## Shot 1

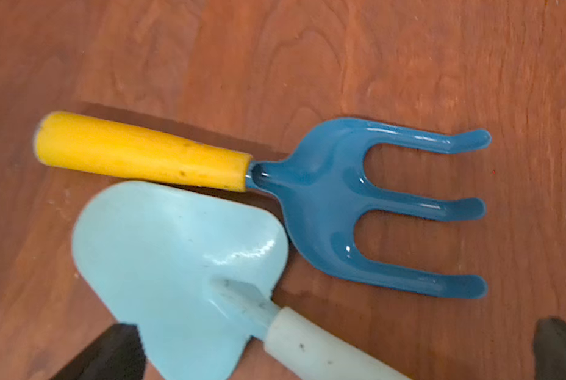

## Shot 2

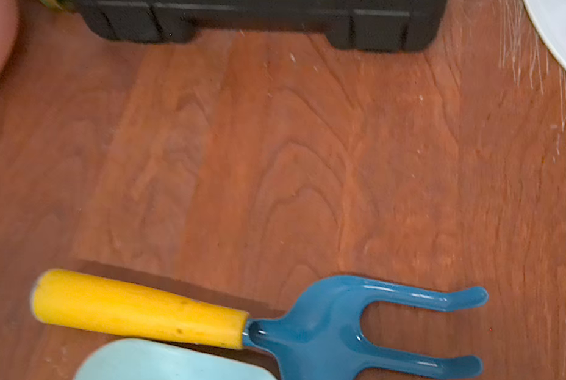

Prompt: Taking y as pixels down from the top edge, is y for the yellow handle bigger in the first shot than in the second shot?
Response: no

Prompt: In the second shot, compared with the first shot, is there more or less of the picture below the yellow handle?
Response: less

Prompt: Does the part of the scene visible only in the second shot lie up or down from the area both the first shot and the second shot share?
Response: up

